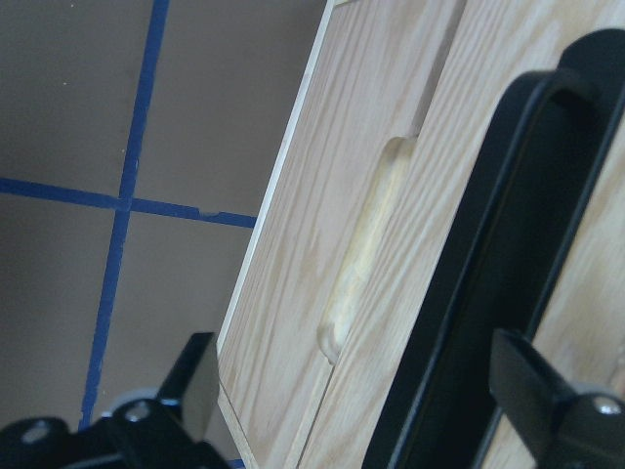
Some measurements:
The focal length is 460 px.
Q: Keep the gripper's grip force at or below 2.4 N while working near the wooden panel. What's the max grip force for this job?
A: The grip force limit is 2.4 N.
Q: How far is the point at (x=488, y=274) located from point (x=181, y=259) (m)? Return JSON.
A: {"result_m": 0.269}
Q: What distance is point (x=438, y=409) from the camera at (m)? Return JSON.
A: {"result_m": 0.151}
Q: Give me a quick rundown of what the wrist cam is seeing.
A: A pale wooden panel with a rounded slot cut into it fills much of the view, with a long black part on the wood to the right. On the left is a grey surface with blue lines crossing it. Dark gripper fingers show at the bottom edge.
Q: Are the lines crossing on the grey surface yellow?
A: No, those lines are blue.
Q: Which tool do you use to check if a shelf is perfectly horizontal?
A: A spirit level
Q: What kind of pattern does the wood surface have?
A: Streaky natural wood grain
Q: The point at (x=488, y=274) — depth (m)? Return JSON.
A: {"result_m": 0.146}
